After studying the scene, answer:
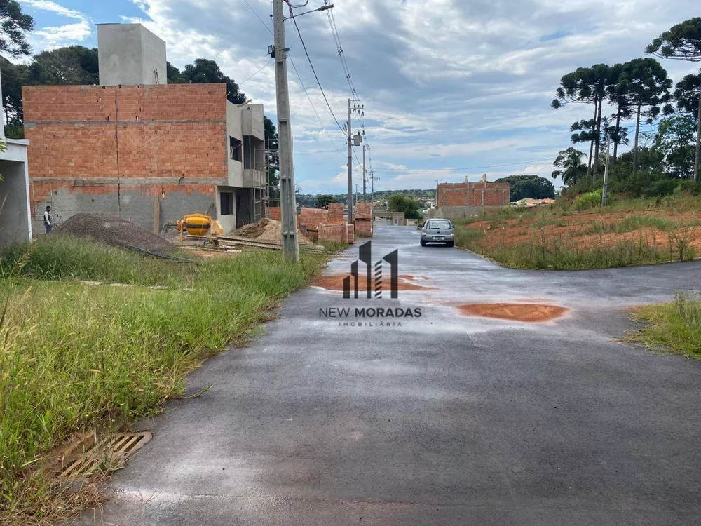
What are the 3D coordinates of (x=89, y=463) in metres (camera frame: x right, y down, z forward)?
(-1.66, 1.27, 3.24)

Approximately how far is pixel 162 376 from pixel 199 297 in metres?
2.65

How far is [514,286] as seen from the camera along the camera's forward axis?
457 inches

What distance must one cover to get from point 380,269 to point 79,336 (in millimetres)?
10802

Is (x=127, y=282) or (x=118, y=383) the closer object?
(x=118, y=383)

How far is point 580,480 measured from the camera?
10.5 feet

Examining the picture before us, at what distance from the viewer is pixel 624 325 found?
7562mm

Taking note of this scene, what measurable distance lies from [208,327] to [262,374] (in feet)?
4.47

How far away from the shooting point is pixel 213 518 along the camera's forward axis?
281cm

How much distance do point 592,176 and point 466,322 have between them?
60.5m

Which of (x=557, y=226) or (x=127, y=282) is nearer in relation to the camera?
(x=127, y=282)

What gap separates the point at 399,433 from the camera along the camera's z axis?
12.7 feet

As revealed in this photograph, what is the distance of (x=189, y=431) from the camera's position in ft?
12.8

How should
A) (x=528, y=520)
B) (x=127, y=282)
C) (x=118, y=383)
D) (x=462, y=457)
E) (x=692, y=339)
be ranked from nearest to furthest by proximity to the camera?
(x=528, y=520) < (x=462, y=457) < (x=118, y=383) < (x=692, y=339) < (x=127, y=282)

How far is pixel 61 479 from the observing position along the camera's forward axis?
3.06m

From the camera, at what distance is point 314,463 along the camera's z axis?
11.1ft

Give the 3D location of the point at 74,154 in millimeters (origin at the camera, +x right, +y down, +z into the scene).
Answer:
(-14811, -5815, 27406)

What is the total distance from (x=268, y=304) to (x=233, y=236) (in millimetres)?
16079

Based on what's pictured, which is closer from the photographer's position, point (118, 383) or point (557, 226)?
point (118, 383)

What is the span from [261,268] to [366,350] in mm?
4768

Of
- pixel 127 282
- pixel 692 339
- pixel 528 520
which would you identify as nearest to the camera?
pixel 528 520

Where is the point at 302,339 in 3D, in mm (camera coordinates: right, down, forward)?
(-642, 1016, 6820)

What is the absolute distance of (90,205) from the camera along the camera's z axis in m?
27.7
